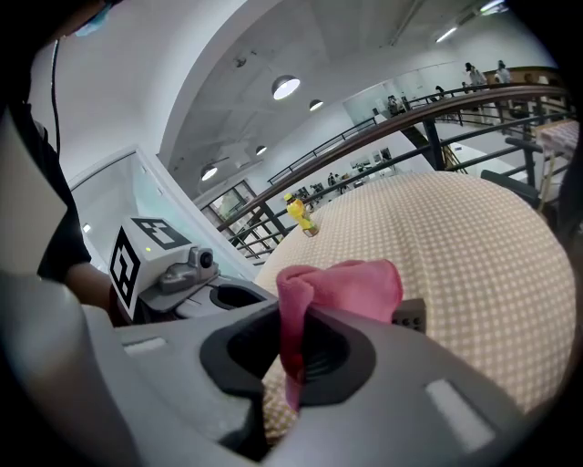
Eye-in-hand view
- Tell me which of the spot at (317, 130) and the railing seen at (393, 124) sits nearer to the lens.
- Of the spot at (317, 130) and the railing seen at (393, 124), nearest the camera position is the railing seen at (393, 124).
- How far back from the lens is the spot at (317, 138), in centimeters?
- The camera sees the spot at (317, 138) at a depth of 564.3 centimeters.
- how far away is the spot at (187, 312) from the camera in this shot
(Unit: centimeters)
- From where the picture was taken, the spot at (187, 312) is about 8.7 centimeters away.
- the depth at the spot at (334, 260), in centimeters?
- Looking through the camera, the spot at (334, 260) is about 42.1 centimeters away.
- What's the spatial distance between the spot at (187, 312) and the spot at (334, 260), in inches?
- The distance of the spot at (187, 312) from the spot at (334, 260) is about 15.7 inches.
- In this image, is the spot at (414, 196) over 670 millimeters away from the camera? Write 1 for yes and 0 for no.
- 0
